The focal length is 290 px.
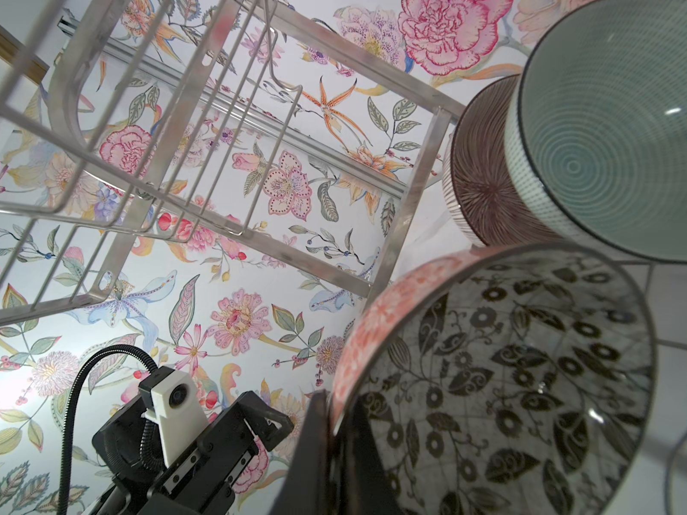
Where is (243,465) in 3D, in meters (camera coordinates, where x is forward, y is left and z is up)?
(0.330, 0.114, -0.218)

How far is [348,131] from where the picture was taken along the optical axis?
0.653m

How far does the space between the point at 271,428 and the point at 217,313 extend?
46.0 centimetres

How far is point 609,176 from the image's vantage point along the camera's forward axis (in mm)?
159

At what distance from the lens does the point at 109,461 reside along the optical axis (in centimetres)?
31.8

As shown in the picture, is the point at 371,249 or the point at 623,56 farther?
the point at 371,249

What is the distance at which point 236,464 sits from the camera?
325mm

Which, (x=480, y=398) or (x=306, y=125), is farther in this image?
(x=306, y=125)

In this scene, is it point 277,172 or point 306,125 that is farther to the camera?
point 277,172

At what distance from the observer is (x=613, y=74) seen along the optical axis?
0.488 feet

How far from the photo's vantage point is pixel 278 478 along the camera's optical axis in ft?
2.396

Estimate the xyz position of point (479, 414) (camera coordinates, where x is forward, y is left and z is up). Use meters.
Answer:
(0.136, -0.061, -0.066)

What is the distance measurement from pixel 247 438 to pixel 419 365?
0.297m

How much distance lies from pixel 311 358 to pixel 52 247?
2.179ft

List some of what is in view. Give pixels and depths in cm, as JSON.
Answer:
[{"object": "black-and-white floral bowl", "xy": [510, 379], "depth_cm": 13.5}, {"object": "pale green bowl", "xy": [644, 133], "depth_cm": 15.2}, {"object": "pink radial-lined bowl", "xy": [478, 178], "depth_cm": 18.8}]

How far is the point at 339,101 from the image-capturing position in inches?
22.46

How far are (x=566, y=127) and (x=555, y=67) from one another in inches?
1.34

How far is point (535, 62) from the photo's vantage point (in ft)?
0.420
